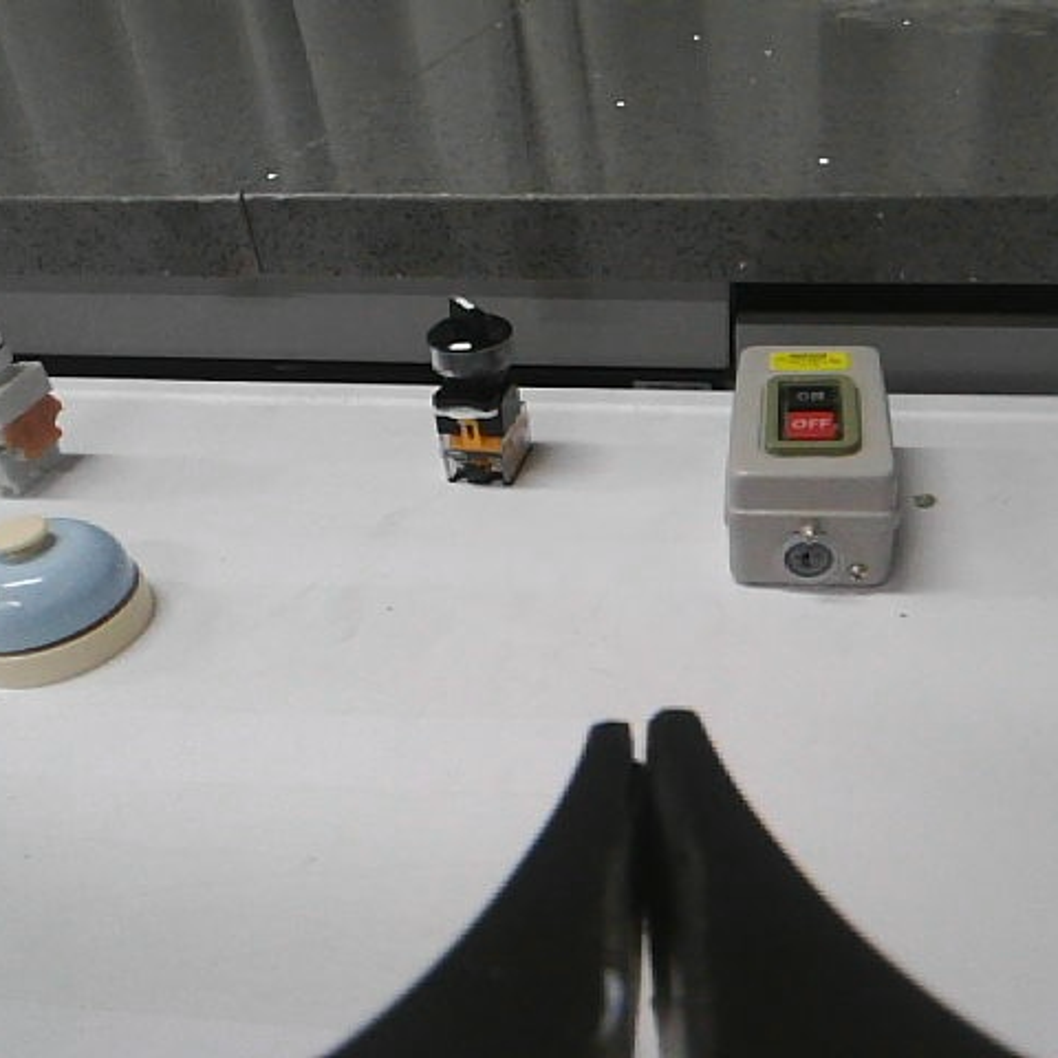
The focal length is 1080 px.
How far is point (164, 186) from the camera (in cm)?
51.4
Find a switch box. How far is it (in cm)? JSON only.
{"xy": [810, 474], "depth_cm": 36.2}
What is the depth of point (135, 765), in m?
0.337
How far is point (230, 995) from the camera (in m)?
0.270
